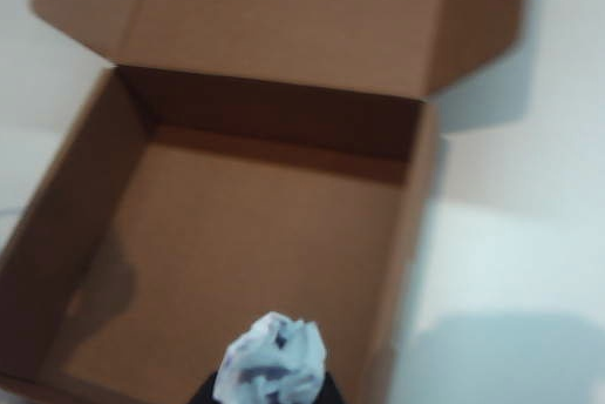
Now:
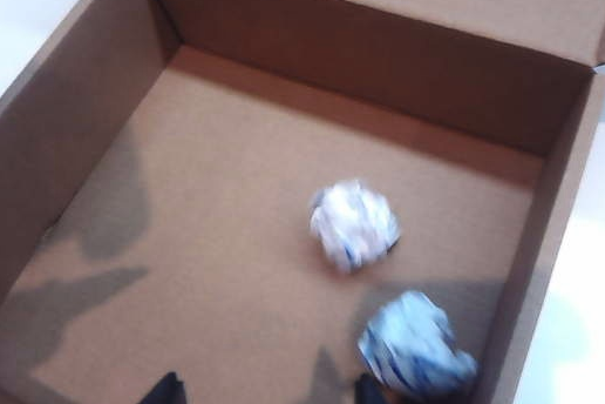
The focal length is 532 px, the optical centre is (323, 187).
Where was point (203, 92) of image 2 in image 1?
[179, 156]
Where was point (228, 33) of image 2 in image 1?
[190, 111]
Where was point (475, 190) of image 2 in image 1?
[378, 193]
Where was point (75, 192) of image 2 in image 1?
[97, 244]
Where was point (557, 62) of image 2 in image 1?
[401, 100]
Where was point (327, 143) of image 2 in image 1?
[273, 178]
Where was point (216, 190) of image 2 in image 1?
[198, 225]
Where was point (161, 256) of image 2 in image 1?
[165, 278]
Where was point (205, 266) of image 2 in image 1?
[197, 279]
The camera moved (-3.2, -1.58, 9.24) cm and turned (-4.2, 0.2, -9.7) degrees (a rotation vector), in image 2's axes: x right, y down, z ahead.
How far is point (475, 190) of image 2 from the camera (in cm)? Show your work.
In image 1: (378, 193)
Lens distortion: small
With the camera's turn undone = (378, 193) rotated by (4.2, -0.2, 9.7) degrees = (378, 163)
Parallax in x = 378 - 475 = -97 px
Pixels from centre = 378 - 323 = 55 px
Depth = (focal length · move right - pixels from centre · move ahead) / parallax = (532 · (-3.2) - 55 · 9.24) / (-97) = (-1702.4 - 508.2) / (-97) = -2210.6 / (-97) = 22.8 cm
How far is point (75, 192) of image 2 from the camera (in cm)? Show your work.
In image 1: (97, 244)
Lens distortion: small
With the camera's turn undone = (97, 244) rotated by (4.2, -0.2, 9.7) degrees = (92, 166)
Parallax in y = 166 - 192 = -26 px
Pixels from centre = 166 - 187 = -21 px
Depth = (focal length · move down - pixels from centre · move ahead) / parallax = (532 · (-1.58) - (-21) · 9.24) / (-26) = (-840.56 - (-194.04)) / (-26) = -646.52 / (-26) = 24.9 cm
